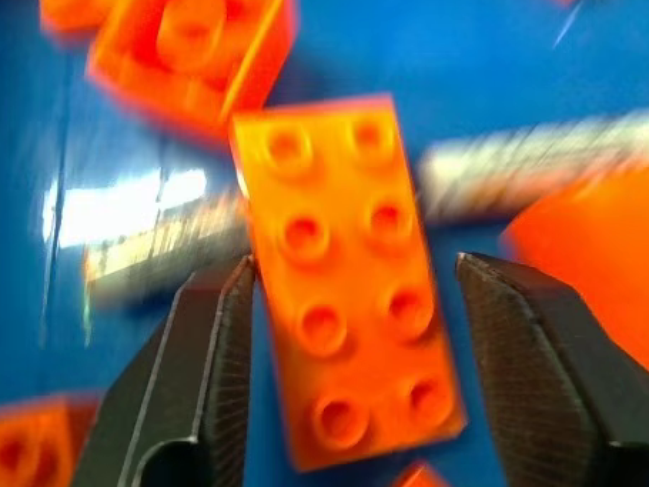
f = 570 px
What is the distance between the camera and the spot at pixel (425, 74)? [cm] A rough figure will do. 14 cm.
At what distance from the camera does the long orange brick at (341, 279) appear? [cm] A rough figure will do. 10 cm.
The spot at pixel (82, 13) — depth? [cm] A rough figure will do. 13 cm.
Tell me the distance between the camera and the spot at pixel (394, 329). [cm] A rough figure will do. 10 cm.
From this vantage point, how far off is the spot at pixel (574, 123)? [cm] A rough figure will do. 13 cm.
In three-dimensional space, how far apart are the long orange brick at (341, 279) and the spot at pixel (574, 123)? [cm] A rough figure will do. 7 cm.
